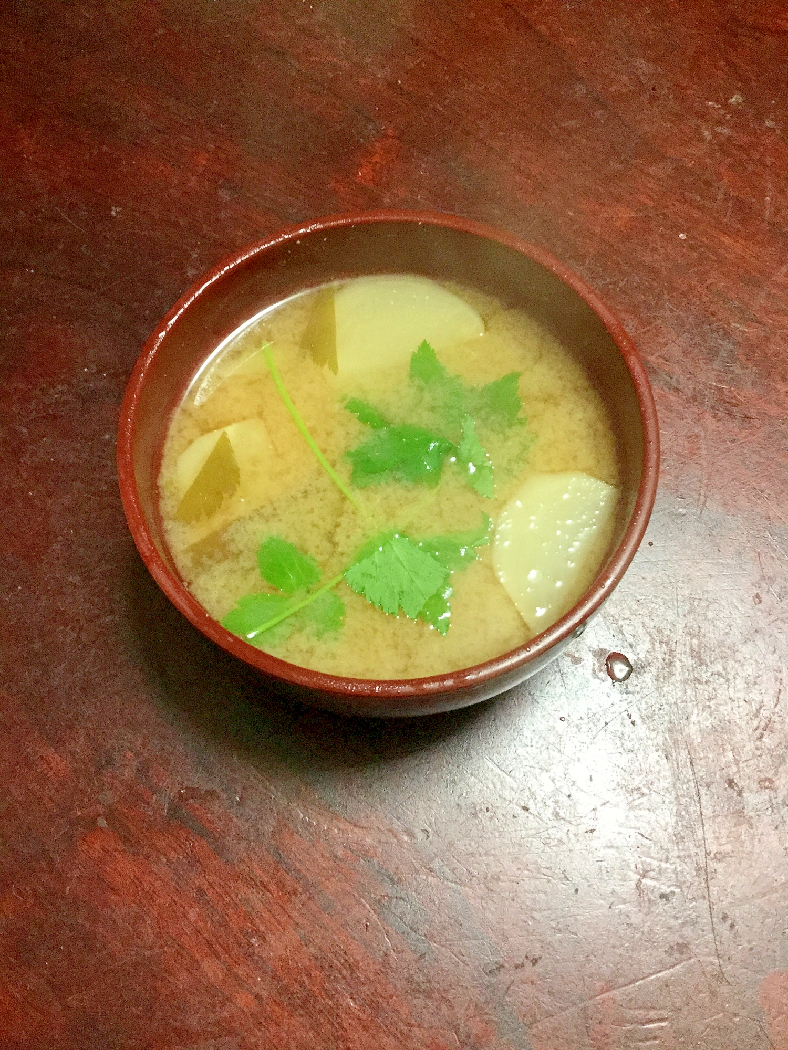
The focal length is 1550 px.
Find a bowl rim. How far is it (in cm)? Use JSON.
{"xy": [402, 683], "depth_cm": 31.2}
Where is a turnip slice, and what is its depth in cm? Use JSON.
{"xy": [551, 542], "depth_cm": 34.6}
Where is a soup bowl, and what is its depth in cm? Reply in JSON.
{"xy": [365, 257], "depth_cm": 37.5}
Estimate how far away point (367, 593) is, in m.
0.341
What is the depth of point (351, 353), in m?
0.373
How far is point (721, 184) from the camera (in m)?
0.413
